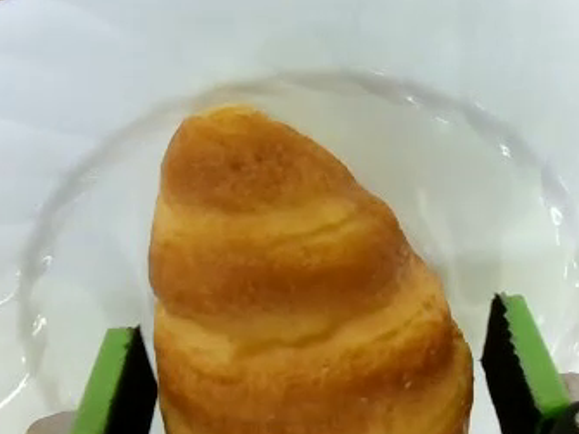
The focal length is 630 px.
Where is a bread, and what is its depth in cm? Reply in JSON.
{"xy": [299, 346], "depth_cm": 10.7}
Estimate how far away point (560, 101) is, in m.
0.120
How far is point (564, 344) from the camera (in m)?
0.149
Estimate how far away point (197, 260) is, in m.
0.108
